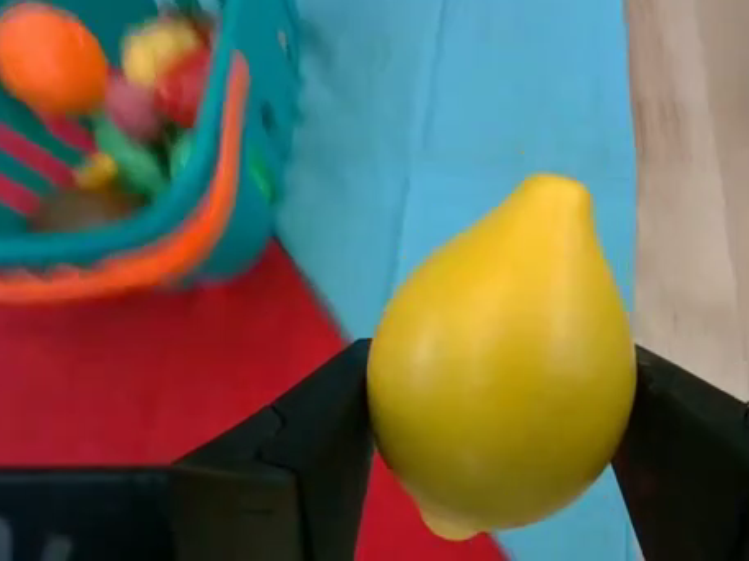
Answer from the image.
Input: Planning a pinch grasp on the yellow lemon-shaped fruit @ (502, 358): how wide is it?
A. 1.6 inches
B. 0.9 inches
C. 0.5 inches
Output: A. 1.6 inches
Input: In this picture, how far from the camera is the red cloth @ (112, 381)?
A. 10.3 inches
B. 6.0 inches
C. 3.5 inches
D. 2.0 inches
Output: A. 10.3 inches
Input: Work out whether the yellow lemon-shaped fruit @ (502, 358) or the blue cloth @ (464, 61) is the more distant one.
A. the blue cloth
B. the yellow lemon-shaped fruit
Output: A. the blue cloth
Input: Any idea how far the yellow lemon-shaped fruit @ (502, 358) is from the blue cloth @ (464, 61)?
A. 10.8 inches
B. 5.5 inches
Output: A. 10.8 inches
